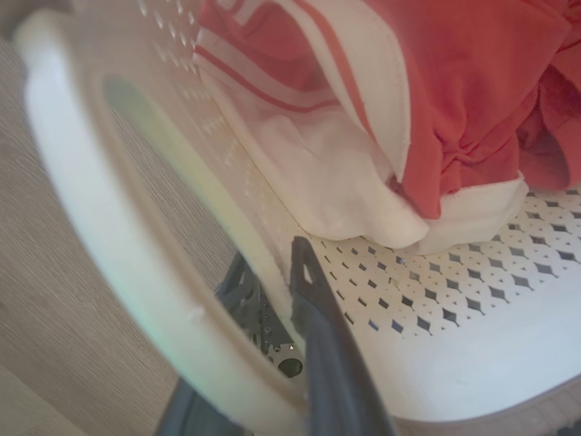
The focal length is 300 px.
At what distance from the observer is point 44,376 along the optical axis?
1.485 feet

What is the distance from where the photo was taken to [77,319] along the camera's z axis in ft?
1.395

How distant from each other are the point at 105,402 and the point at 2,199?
14.07 inches

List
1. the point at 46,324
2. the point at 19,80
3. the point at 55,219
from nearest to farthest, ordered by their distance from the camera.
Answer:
the point at 19,80 < the point at 55,219 < the point at 46,324

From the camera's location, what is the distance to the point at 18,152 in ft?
1.134

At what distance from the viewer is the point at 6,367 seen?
0.440 meters

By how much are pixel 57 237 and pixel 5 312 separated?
6.11 inches

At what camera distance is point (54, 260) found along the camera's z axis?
0.394 meters

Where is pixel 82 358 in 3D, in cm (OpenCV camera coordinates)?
(-32.4, 21.8, 44.8)

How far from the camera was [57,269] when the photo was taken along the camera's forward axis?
398 mm

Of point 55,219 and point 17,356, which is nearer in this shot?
point 55,219

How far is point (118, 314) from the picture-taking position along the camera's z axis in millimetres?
427

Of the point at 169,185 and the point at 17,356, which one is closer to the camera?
the point at 169,185

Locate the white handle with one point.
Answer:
[98, 212]

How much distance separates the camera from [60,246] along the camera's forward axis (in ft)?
1.276

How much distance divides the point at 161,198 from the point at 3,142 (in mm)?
200

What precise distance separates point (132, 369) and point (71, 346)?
98 millimetres

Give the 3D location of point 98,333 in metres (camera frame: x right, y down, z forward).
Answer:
(-0.289, 0.174, 0.436)
